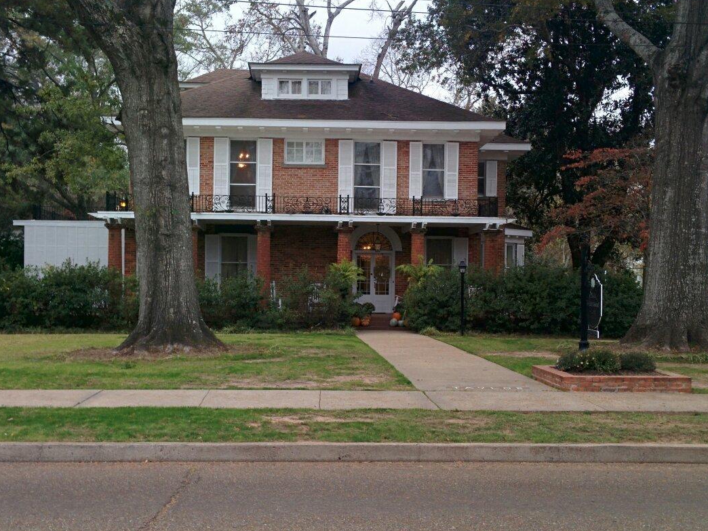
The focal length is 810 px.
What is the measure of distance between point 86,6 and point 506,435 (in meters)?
11.3

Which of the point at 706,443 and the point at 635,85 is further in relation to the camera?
the point at 635,85

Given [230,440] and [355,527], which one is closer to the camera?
[355,527]

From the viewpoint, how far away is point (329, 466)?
7.73 m

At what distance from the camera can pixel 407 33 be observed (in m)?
29.3

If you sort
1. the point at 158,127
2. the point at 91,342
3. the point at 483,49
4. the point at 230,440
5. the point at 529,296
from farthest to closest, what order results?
the point at 483,49, the point at 529,296, the point at 91,342, the point at 158,127, the point at 230,440

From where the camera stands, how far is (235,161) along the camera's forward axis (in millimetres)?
27793

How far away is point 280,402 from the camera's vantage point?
409 inches

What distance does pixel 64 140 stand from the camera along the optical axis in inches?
1242

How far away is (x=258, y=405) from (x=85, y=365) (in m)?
5.23

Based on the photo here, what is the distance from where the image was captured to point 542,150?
3056 cm

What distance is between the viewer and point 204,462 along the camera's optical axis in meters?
7.83

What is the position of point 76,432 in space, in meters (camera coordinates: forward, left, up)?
(8.48, 2.95, -1.77)

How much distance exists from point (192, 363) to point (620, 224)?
16168mm

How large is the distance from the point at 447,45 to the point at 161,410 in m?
21.8

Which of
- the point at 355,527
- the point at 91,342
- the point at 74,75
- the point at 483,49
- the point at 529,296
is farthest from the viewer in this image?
the point at 74,75

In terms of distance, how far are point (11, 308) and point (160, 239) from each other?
10067 millimetres

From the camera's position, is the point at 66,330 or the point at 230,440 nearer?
the point at 230,440

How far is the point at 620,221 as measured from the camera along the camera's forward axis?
25444 mm

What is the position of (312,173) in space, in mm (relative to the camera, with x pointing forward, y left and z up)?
(27788, 1414, 3131)

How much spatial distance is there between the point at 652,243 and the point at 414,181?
1133 cm

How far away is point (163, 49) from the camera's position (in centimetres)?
1561

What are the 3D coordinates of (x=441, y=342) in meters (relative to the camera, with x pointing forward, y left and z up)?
(20.16, -2.18, -1.91)
